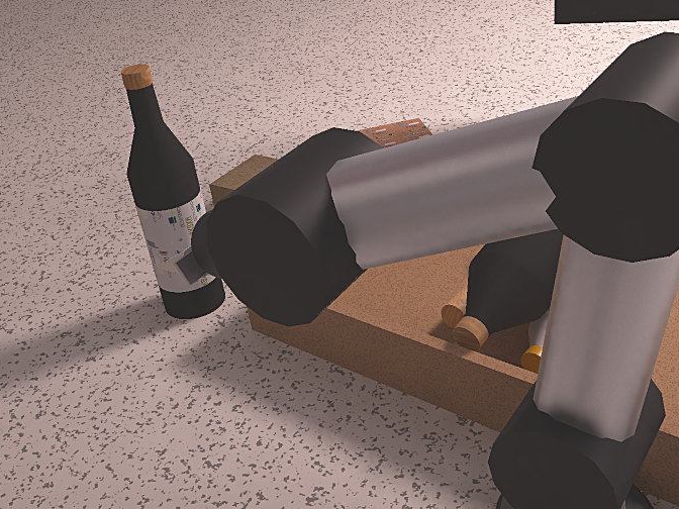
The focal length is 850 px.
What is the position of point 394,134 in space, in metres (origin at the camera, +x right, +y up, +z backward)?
(0.089, 0.193, -1.366)

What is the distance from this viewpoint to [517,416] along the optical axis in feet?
1.97

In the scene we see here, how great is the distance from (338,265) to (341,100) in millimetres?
1086

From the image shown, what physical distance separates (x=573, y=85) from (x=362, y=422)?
88.5 cm

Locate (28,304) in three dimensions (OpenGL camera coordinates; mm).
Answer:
(-401, -65, -1093)

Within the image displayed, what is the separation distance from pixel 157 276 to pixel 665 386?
1.875ft

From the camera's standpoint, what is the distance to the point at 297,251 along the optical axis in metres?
0.50

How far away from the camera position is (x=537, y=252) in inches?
32.04

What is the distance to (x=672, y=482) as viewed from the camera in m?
0.69

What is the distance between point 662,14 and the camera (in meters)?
1.26

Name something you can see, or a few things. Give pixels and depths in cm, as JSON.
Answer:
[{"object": "bottle", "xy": [166, 198], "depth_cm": 93.4}]

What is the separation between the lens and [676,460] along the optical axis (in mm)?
679

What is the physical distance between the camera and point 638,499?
0.67m

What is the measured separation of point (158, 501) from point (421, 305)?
371mm

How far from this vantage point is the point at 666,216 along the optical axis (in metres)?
0.43
